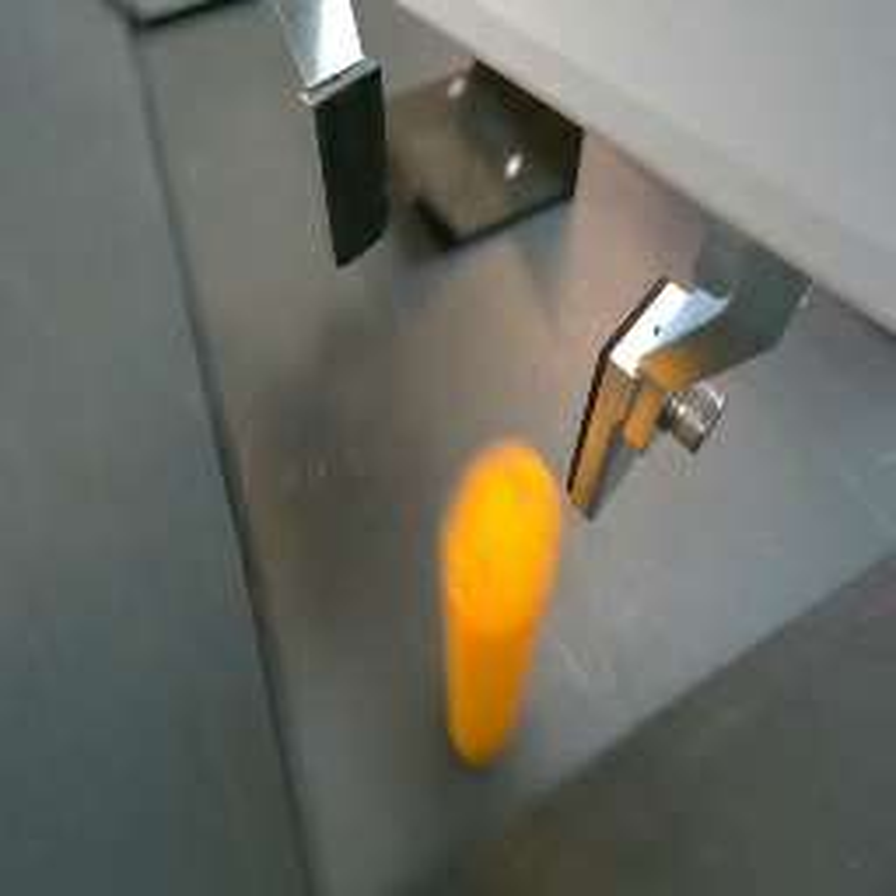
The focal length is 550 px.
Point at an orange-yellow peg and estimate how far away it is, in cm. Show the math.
Position in the image: (502, 530)
Edges: (445, 594), (541, 611)
Size in the image = √((541 − 445)² + (611 − 594)²) = 97 px
Actual size ≈ 2.1 cm
Depth = focal length × actual size / size in the image = 550 × 2.1 / 97 = 11.9 cm
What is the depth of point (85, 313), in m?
0.24
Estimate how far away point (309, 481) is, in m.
0.25
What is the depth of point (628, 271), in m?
0.30
